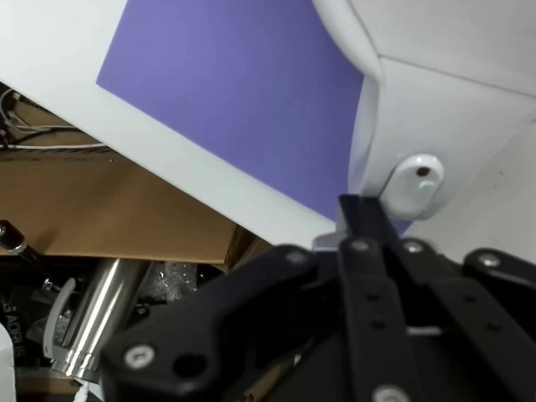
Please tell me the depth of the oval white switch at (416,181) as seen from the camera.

0.160 metres

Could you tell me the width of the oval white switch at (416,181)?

0.018 metres

